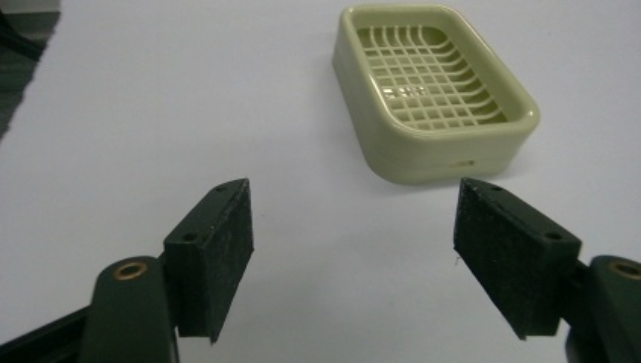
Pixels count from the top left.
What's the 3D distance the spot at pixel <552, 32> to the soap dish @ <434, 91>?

Close to 16.5 centimetres.

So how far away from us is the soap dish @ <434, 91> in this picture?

Looks like 19.9 centimetres.

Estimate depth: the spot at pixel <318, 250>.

14.7 centimetres from the camera.

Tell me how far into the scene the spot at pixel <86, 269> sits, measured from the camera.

13.4 centimetres, roughly.

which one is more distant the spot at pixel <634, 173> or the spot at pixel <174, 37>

The more distant is the spot at pixel <174, 37>.

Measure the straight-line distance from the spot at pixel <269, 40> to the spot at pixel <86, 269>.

I get 18.6 centimetres.

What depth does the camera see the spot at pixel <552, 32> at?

Roughly 27.5 centimetres from the viewpoint.

